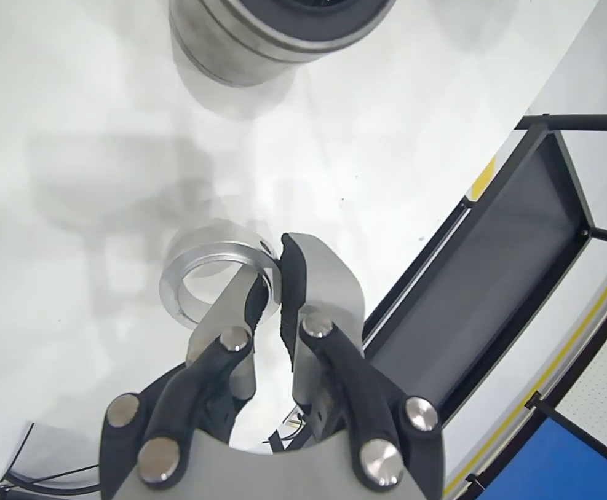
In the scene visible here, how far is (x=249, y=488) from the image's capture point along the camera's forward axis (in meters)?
0.054

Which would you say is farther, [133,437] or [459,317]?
[459,317]

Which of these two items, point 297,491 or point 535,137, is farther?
point 535,137

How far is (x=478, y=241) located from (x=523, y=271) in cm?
21.4

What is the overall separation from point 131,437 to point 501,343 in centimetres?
85.4

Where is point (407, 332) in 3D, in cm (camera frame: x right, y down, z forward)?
(18.7, 15.0, 54.3)

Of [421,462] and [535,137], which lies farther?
[535,137]

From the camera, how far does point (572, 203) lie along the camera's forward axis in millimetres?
651

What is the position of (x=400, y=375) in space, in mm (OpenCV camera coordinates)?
(191, 252, 588)

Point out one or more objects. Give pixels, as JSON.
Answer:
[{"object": "cylinder", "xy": [285, 7]}, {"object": "thin metal ring", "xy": [214, 280]}]

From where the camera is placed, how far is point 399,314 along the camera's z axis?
21.03 inches

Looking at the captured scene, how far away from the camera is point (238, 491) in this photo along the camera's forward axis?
2.11 inches

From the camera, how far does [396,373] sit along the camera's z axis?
22.74 inches

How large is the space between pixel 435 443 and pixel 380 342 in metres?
0.492

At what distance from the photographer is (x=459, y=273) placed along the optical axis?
55.7 centimetres

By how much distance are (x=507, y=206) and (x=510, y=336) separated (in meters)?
0.351

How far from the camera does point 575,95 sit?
44.69 inches

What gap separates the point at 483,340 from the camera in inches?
27.09
